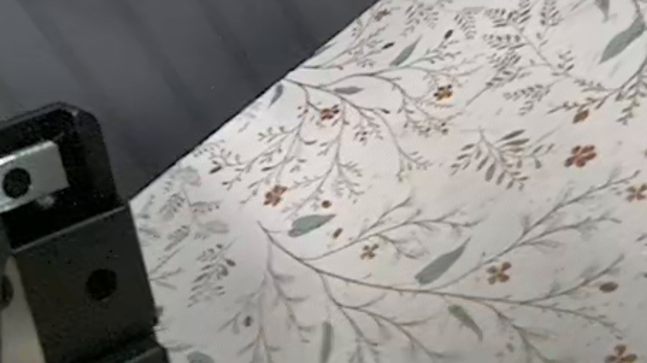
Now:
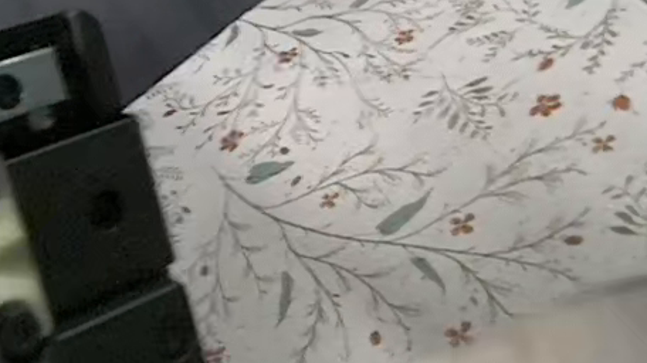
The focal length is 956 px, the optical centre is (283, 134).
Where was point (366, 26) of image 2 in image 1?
[406, 82]
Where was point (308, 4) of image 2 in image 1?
[350, 63]
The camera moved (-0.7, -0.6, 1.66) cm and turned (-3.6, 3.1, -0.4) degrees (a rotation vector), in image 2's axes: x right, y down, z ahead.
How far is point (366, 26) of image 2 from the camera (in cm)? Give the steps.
Same point in image 1: (406, 82)
Lens distortion: small, but non-square pixels can throw off triangulation
Estimated depth ≈ 63.1 cm
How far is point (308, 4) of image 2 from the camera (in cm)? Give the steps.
Same point in image 1: (350, 63)
Lens distortion: small, but non-square pixels can throw off triangulation
Estimated depth ≈ 68.8 cm
